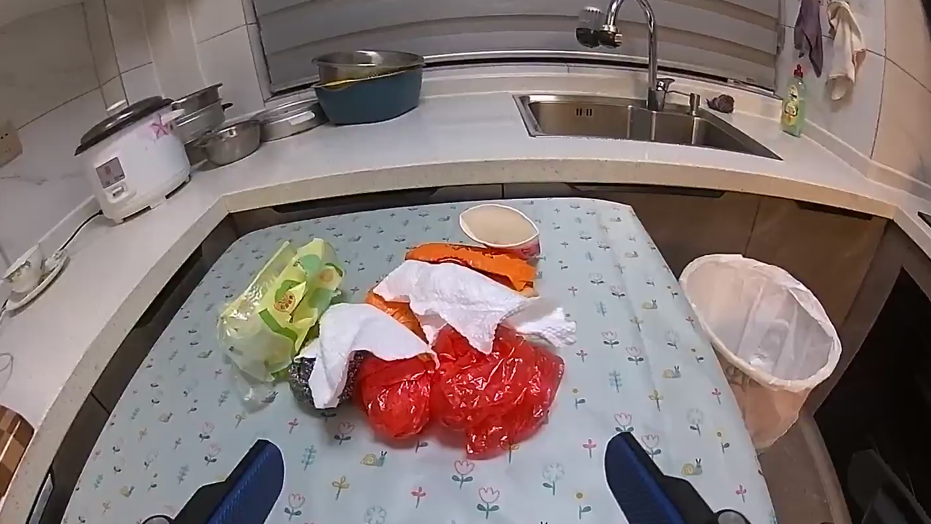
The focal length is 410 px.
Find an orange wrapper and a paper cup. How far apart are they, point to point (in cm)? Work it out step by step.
Orange wrapper: pixel (480, 258), depth ≈ 41.4 cm
Paper cup: pixel (498, 230), depth ≈ 42.7 cm
Offset in the image plane ≈ 4.0 cm
Depth offset = 42.7 − 41.4 = 1.3 cm
Distance = √(offset in the image plane² + depth offset²) = √(4.0² + 1.3²) = 4.2 cm
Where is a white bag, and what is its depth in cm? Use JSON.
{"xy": [762, 342], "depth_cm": 49.2}
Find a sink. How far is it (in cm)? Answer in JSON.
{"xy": [632, 118], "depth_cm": 92.2}
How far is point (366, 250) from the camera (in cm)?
55.7
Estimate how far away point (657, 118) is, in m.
0.883
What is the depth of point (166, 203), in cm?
70.0
